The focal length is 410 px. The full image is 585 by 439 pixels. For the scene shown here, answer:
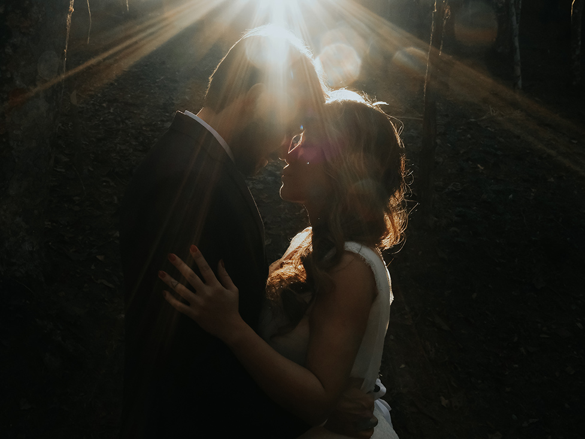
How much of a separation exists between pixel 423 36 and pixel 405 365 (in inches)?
634

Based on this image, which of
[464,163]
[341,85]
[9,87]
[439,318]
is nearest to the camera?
[9,87]

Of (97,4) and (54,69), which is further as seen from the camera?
(97,4)

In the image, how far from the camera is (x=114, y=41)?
1341 cm

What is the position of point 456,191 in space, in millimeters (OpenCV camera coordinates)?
(3227, -542, 8076)

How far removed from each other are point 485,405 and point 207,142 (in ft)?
16.2

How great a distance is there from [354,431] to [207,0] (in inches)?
848

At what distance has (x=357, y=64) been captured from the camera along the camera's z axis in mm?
14466

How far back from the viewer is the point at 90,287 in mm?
5228

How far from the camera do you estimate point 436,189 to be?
8.12 m

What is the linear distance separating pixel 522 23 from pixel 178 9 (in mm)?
16420

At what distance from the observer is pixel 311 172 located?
2.54m

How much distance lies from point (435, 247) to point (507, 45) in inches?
481

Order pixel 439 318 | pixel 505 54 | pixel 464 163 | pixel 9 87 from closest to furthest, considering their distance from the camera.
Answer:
pixel 9 87
pixel 439 318
pixel 464 163
pixel 505 54

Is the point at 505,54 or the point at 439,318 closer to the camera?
the point at 439,318

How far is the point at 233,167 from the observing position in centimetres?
222

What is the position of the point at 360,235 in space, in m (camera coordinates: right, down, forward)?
(0.40, 0.09, 2.41)

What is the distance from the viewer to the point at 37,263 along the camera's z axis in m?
3.65

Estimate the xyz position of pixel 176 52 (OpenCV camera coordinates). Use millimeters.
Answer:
(-3743, -5384, 13304)

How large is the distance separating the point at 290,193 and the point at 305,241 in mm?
426

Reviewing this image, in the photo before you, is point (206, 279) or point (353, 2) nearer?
point (206, 279)

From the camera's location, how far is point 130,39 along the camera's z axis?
542 inches

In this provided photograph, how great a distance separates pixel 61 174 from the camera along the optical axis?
6.75 m
